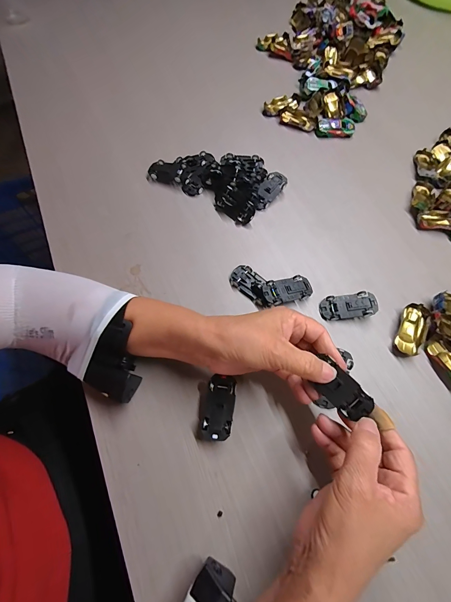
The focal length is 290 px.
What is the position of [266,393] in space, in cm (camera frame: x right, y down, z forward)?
(4.6, 10.3, 31.9)

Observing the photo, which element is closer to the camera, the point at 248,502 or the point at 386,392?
the point at 248,502

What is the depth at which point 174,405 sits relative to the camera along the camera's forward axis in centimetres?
31.2

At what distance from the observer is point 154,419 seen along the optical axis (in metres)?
0.306

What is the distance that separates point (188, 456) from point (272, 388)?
113 mm

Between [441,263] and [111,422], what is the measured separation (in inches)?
18.74

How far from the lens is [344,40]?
1.828ft

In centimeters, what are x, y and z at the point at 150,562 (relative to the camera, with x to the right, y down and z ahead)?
(-6.8, 23.8, 26.0)

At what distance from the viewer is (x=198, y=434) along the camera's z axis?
0.300 metres

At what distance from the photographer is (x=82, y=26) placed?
83.1 cm

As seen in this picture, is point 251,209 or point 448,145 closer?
point 251,209

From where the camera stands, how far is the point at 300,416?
1.015 feet

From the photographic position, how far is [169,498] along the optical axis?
0.277m

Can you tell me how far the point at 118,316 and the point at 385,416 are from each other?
258 millimetres

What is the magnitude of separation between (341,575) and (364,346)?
22.1cm

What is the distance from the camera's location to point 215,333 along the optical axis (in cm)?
25.9

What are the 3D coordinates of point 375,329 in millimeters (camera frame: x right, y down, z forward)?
(186, 35, 353)

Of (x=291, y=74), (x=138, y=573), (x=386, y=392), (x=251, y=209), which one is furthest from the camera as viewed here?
(x=291, y=74)

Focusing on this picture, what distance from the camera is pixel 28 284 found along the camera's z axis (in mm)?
290

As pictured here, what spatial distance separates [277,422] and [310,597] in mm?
135

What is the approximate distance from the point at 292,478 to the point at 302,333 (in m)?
0.145

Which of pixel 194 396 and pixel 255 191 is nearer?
pixel 194 396

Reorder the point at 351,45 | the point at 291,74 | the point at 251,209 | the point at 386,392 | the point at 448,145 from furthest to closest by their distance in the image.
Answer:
the point at 291,74, the point at 351,45, the point at 448,145, the point at 251,209, the point at 386,392
